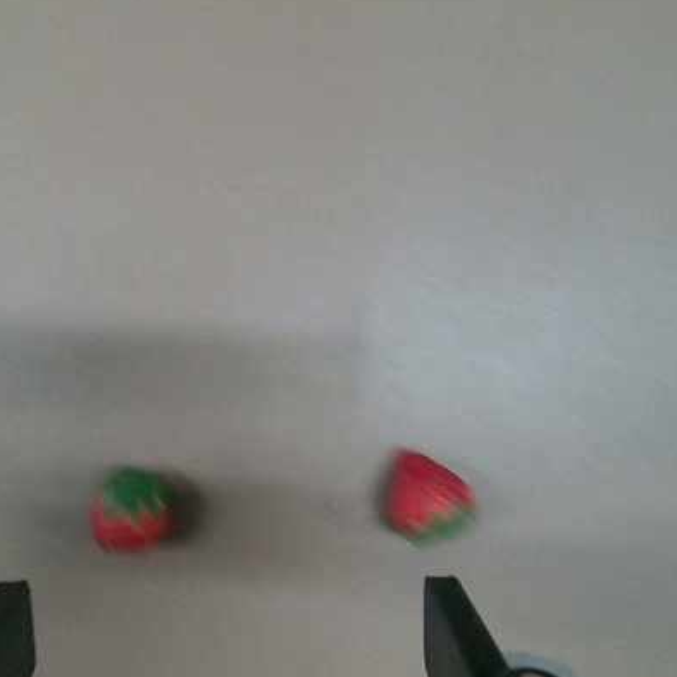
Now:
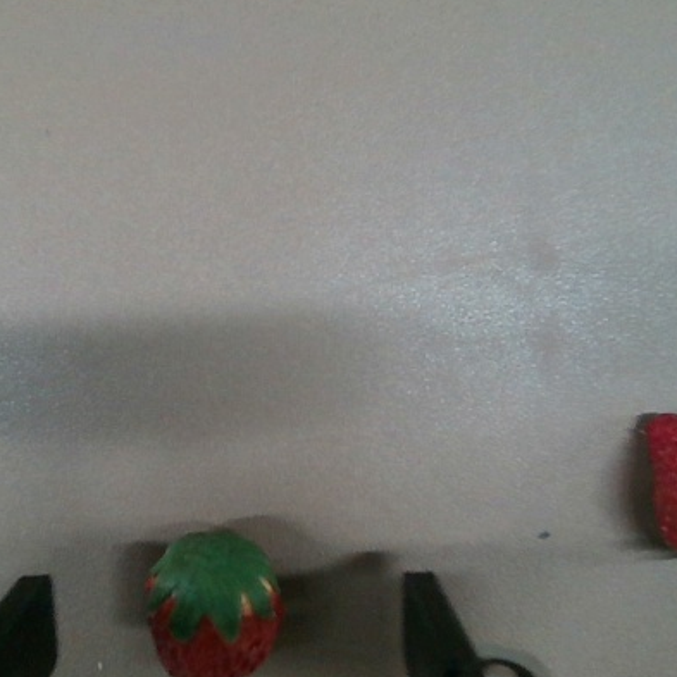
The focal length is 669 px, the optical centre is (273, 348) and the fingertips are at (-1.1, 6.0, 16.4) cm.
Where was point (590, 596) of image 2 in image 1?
[346, 545]
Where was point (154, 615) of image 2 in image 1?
[97, 508]
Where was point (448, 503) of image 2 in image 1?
[278, 477]
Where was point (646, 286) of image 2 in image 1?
[414, 374]
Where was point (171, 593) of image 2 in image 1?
[108, 497]
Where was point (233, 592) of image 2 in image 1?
[141, 502]
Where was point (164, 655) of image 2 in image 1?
[96, 535]
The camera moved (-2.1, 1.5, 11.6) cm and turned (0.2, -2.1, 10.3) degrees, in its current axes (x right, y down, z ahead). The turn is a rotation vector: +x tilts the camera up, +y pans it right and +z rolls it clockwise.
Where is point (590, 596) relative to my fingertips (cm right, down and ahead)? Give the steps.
Match in image 1: (346, 545)
Lens distortion: small
Corrected for the turn = (346, 545) rotated by (-0.2, 2.1, -10.3) degrees = (405, 530)
Disparity in x = 405 − 590 = -185 px
Pixels from centre = 405 − 273 = 132 px
Depth = (focal length × move right − pixels from centre × move ahead) ÷ disparity = (669 × (-2.1) − 132 × 11.6) ÷ (-185) = (-1404.9 − 1531.2) ÷ (-185) = -2936.1 ÷ (-185) = 15.9 cm
Right of the camera = (x − centre x) × depth ÷ focal length = (590 − 273) × 15.9 ÷ 669 = 7.5 cm
Down from the camera = (y − centre y) × depth ÷ focal length = (596 − 348) × 15.9 ÷ 669 = 5.9 cm
Offset = (right, down, depth) − fingertips = (7.5, 5.9, 15.9) − (-1.1, 6.0, 16.4) = (8.6, -0.1, -0.5) cm
Between the fingers? no
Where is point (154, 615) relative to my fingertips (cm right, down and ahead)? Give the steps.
Match in image 1: (97, 508)
Lens distortion: small
Corrected for the turn = (97, 508) rotated by (-0.2, 2.1, -10.3) degrees = (154, 536)
Disparity in y = 536 − 615 = -79 px
Pixels from centre = 536 − 348 = 188 px
Depth = (focal length × move down − pixels from centre × move ahead) ÷ disparity = (669 × 1.5 − 188 × 11.6) ÷ (-79) = (1003.5 − 2180.8) ÷ (-79) = -1177.3 ÷ (-79) = 14.9 cm
Right of the camera = (x − centre x) × depth ÷ focal length = (154 − 273) × 14.9 ÷ 669 = -2.7 cm
Down from the camera = (y − centre y) × depth ÷ focal length = (615 − 348) × 14.9 ÷ 669 = 5.9 cm
Offset = (right, down, depth) − fingertips = (-2.7, 5.9, 14.9) − (-1.1, 6.0, 16.4) = (-1.6, -0.1, -1.5) cm
Between the fingers? yes
